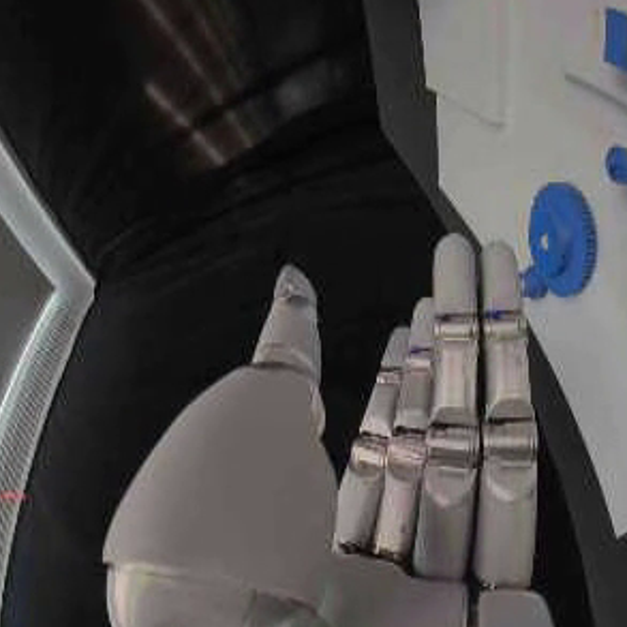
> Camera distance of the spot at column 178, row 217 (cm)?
141.3 cm, roughly.
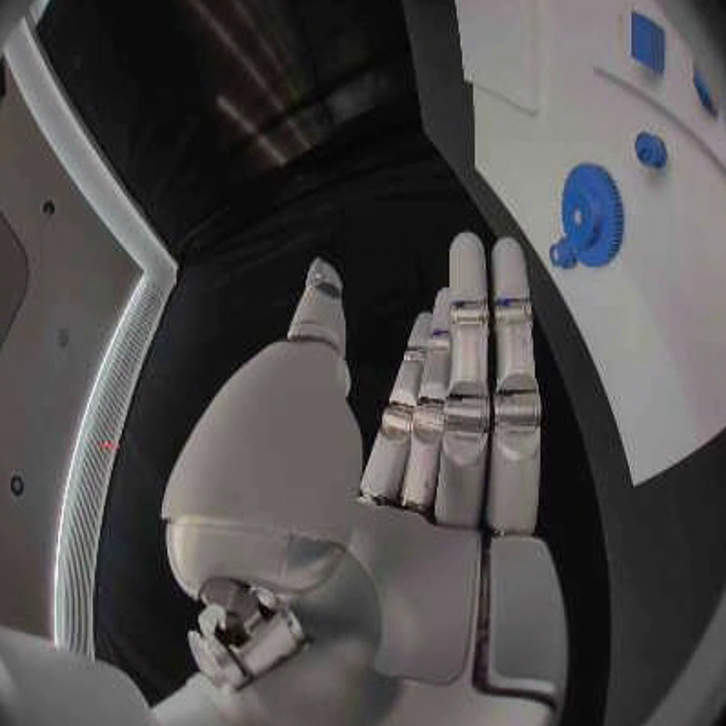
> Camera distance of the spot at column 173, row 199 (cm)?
119.3 cm, roughly.
